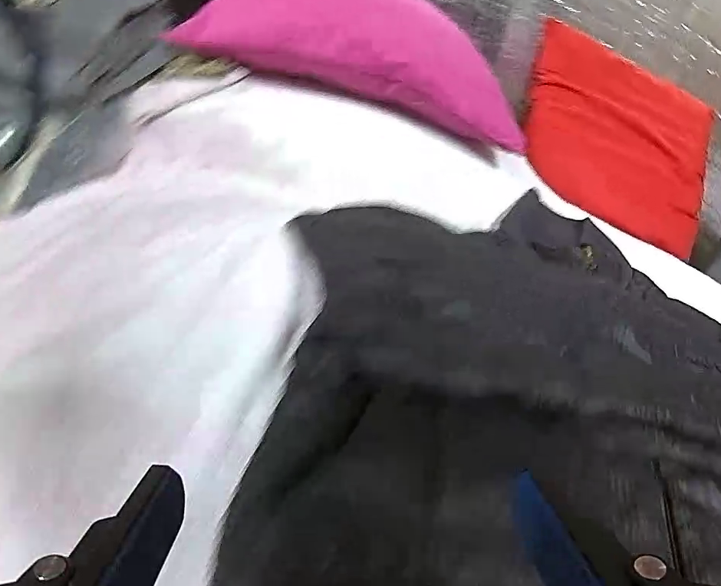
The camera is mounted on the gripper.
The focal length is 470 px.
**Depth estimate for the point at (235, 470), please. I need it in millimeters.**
209 mm

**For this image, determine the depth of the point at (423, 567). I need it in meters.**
0.175 m

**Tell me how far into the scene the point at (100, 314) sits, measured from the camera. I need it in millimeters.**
272 mm

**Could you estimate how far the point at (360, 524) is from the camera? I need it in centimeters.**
18.0 cm

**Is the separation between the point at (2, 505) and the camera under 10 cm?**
no

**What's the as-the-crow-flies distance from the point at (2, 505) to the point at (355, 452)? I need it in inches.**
7.0 in

